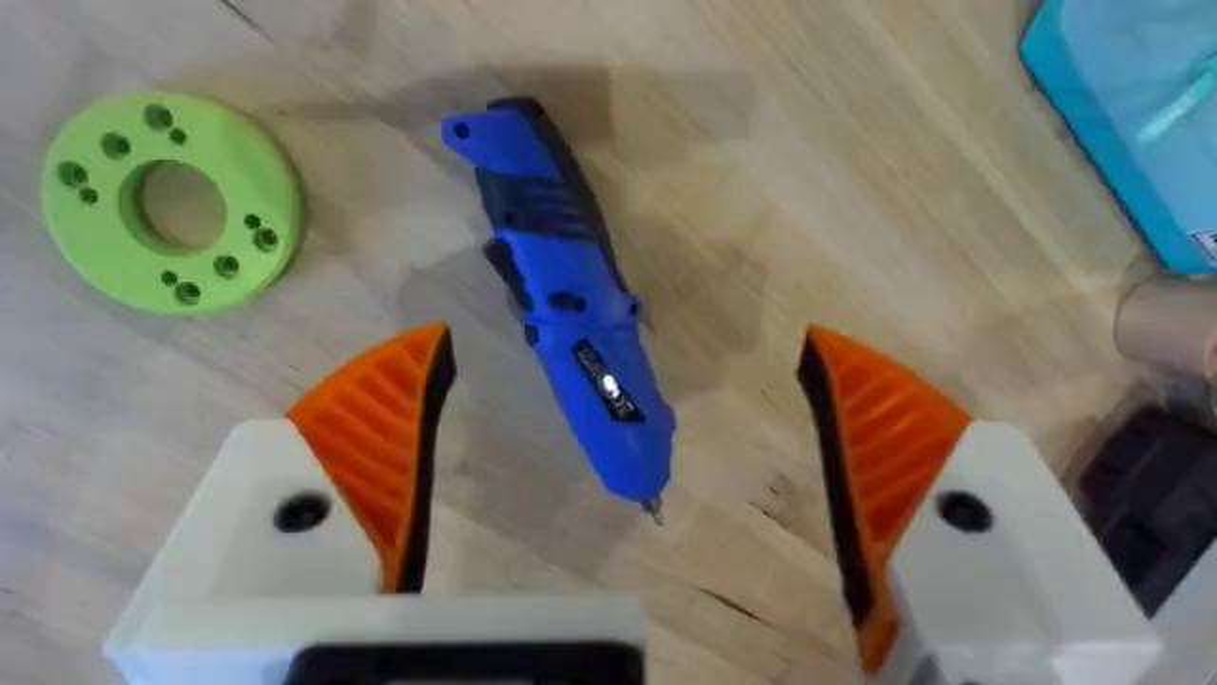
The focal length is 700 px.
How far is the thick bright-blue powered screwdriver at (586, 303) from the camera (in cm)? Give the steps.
Actual size ≈ 4.5 cm
Opposite edges: (524, 329), (626, 287)
Apparent size = √((626 - 524)² + (329 - 287)²) = 110 px
Distance from the camera = focal length · actual size / apparent size = 700 · 4.5 / 110 = 28.6 cm
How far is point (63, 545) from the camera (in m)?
0.31
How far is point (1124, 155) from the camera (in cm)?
36.4
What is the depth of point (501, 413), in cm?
34.4
